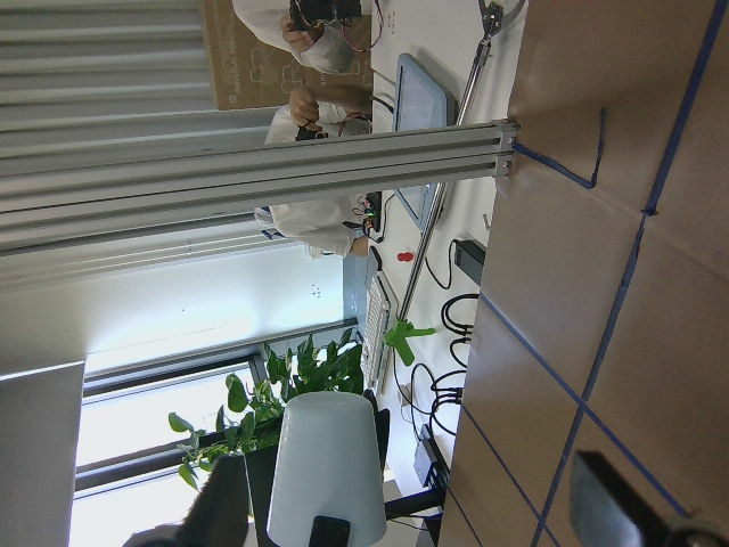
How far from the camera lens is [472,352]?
87.5 centimetres

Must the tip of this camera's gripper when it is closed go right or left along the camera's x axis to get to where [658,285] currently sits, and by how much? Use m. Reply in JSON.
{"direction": "right", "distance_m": 0.260}

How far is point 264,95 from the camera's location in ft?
9.600

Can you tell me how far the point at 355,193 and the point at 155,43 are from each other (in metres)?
3.004

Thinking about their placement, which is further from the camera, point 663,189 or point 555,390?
point 555,390

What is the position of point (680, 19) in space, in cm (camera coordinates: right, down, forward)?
(25.3, -20.5, 42.5)

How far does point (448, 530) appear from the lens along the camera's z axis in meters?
1.127

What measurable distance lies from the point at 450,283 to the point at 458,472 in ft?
1.197

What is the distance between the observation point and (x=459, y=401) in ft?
3.364

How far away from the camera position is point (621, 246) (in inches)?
20.78

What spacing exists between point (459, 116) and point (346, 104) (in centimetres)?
83.7

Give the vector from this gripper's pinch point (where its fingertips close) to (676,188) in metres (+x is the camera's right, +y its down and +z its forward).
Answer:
(0.256, -0.131, 0.297)

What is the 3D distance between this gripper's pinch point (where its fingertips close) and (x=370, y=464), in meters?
0.187

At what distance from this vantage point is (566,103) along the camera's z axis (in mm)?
565

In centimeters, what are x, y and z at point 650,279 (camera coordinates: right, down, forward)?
(26.8, 0.6, 49.9)

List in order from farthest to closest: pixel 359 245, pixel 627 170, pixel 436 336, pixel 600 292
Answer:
pixel 359 245 → pixel 436 336 → pixel 600 292 → pixel 627 170

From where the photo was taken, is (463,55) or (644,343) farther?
(463,55)

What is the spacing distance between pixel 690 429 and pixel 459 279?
1.830ft

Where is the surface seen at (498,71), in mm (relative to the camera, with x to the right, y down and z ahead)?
(197, -303, 794)

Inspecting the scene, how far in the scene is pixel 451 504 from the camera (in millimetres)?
1079

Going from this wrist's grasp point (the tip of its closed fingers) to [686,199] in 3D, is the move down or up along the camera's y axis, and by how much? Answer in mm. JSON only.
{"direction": "up", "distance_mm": 120}

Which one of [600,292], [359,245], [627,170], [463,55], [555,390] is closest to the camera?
[627,170]

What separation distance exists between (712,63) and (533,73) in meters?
0.223

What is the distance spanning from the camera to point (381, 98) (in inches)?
49.16

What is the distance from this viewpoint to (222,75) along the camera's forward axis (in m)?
2.820

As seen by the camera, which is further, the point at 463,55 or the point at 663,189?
the point at 463,55

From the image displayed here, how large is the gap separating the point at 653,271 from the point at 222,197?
43.2 centimetres
